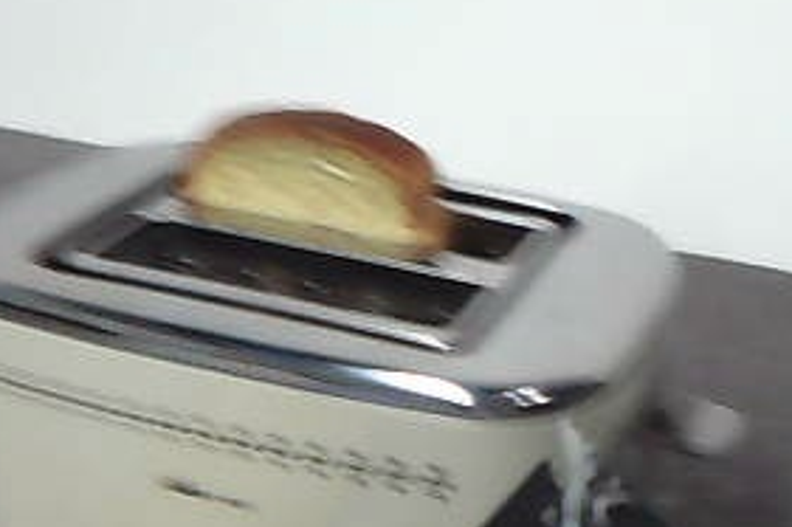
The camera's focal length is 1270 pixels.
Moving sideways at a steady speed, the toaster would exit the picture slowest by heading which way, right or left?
right
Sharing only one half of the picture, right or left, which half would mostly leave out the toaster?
right
